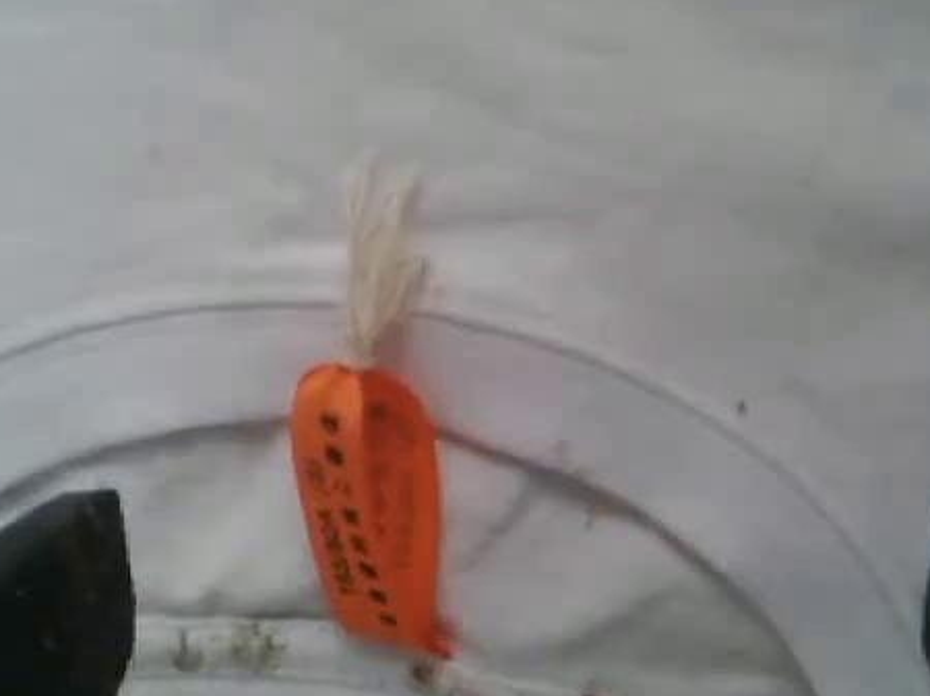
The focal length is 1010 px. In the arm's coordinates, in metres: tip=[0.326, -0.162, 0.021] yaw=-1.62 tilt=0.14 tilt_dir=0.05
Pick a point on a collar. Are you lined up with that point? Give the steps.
Collar: pixel (550, 405)
Spot straight below the gripper: (539, 456)
Error right in the image ~ 0.002 m
Error up in the image ~ 0.008 m
Image right, in the arm's axes = (cos(yaw), sin(yaw)) = (cos(-1.62), sin(-1.62)) = (-0.049, -0.999)
Image up, in the arm's axes = (-sin(yaw), cos(yaw)) = (0.999, -0.049)
Move = error right * image right + error up * image up = 0.002 * (-0.049, -0.999) + 0.008 * (0.999, -0.049) = (0.008, -0.002) m
Target = tip + move = (0.326, -0.162) + (0.008, -0.002) = (0.334, -0.164) m
Distance to move = sqrt(0.008**2 + (-0.002)**2) = 0.008 m
Lined up (within 0.02 m)? 0.008 < 0.02, so yes
